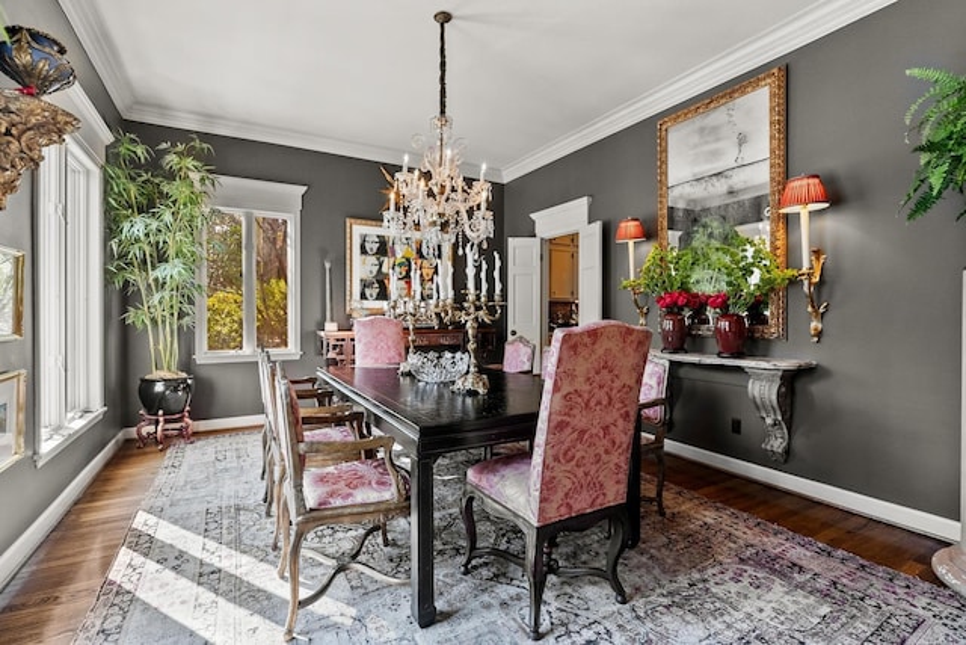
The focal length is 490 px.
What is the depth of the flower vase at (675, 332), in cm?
379.7
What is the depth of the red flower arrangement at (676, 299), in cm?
369.0
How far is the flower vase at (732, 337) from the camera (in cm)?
335.9
